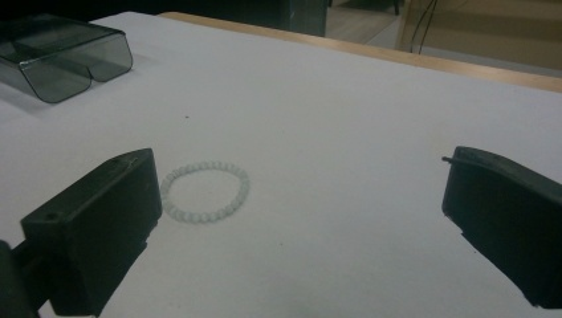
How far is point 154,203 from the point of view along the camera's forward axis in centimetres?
8.0

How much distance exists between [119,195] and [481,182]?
3.50 inches

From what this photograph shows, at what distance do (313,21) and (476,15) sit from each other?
949mm

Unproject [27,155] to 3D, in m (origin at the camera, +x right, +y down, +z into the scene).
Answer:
(-0.224, -0.003, 0.253)

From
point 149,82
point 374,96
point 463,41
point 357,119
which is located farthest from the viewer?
point 463,41

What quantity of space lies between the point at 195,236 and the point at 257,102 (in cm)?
17.2

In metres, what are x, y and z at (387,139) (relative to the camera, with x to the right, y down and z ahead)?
(0.095, -0.017, 0.255)

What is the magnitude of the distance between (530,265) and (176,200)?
7.67 inches

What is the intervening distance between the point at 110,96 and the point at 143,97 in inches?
1.60

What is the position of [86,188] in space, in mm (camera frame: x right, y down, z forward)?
(-42, 6, 62)

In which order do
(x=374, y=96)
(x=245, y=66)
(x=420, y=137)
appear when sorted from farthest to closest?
(x=245, y=66), (x=374, y=96), (x=420, y=137)

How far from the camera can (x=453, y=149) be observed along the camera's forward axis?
9.55 inches

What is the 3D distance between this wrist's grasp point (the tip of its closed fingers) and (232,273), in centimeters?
8.7

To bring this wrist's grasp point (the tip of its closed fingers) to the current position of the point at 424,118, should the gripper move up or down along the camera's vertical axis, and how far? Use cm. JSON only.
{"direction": "up", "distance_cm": 4.6}

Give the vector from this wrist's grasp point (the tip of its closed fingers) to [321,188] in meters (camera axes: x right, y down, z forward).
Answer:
(0.021, 0.016, 0.101)

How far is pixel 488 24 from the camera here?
3.949 feet

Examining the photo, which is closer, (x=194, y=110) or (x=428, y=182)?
(x=428, y=182)

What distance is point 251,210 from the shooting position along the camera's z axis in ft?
0.658

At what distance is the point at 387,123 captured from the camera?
27.4cm

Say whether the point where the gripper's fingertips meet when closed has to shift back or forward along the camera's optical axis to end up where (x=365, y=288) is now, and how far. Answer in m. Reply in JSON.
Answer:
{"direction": "forward", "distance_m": 0.044}

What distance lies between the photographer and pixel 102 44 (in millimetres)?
342

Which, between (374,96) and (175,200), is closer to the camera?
(175,200)

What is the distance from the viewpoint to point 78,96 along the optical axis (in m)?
0.334

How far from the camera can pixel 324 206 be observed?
7.92 inches

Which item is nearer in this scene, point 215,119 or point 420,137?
point 420,137

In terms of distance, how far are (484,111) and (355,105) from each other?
125 mm

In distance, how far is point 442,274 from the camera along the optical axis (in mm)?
159
